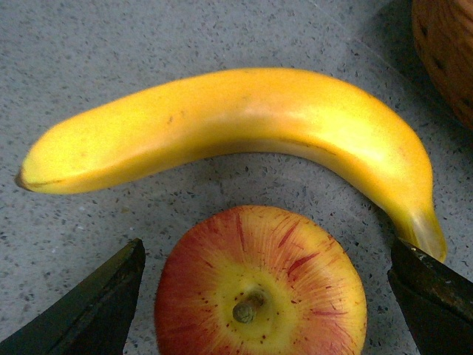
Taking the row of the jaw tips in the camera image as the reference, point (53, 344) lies below it.
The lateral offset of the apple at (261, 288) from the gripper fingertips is 2mm left.
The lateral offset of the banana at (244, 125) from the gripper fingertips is 5mm left.
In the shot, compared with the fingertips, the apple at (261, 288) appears lower.
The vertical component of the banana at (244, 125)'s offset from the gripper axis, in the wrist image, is 28mm up.
